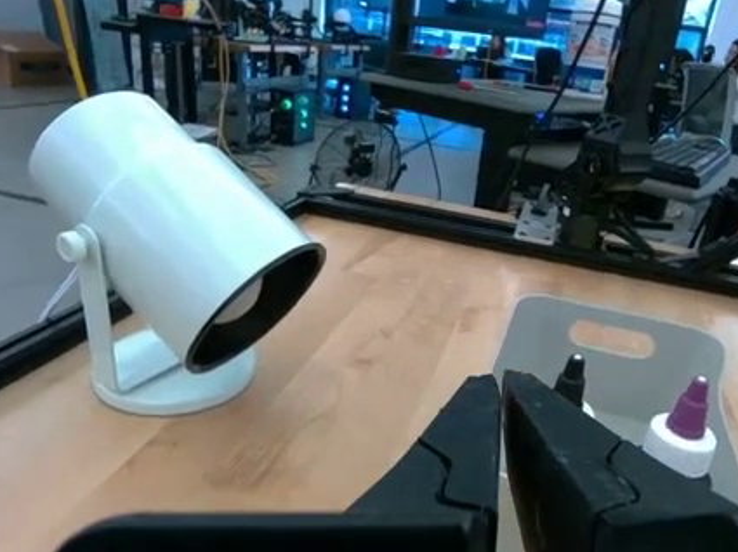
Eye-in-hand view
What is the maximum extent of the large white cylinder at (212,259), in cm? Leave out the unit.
17.3
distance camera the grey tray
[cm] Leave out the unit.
41.0
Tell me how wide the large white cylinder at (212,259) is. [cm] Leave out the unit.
9.7
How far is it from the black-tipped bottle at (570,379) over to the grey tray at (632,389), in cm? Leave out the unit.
19.5
